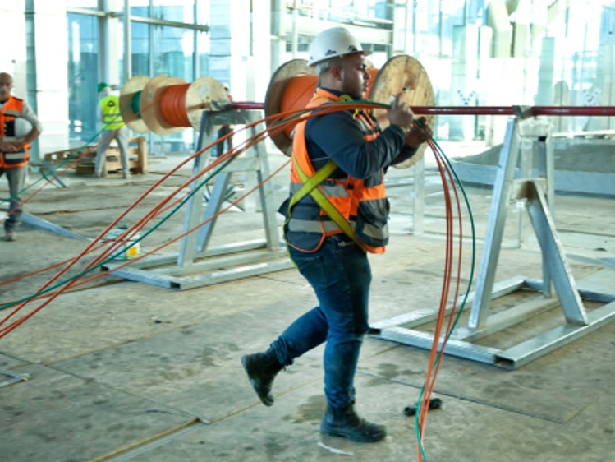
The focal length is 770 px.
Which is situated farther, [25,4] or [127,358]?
[25,4]

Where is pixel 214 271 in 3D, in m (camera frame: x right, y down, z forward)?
(-0.90, 0.39, 7.50)

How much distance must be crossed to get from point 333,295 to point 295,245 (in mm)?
292

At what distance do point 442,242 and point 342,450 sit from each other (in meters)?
6.05

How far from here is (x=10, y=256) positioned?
8234 mm

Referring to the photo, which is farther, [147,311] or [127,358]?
[147,311]

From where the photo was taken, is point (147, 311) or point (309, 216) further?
point (147, 311)

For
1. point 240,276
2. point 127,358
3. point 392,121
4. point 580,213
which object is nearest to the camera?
point 392,121

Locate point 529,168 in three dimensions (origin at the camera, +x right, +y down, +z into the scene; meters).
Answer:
(2.66, -0.75, 9.07)

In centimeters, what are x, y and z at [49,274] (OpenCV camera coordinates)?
(-243, 41, 736)

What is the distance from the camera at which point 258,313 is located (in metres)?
5.97

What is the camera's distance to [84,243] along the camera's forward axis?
346 inches

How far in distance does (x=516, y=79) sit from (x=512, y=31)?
1103mm

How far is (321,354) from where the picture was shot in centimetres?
498

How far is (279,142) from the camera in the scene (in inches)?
231

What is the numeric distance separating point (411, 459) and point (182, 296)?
3465 mm

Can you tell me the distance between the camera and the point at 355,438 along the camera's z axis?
362 cm

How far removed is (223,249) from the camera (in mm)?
8043

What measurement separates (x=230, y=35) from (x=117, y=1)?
9.50 ft

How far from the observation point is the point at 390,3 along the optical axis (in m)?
25.7

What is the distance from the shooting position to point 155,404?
4101 millimetres

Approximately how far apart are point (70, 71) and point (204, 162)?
13.1 m

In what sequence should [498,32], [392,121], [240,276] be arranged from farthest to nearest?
1. [498,32]
2. [240,276]
3. [392,121]
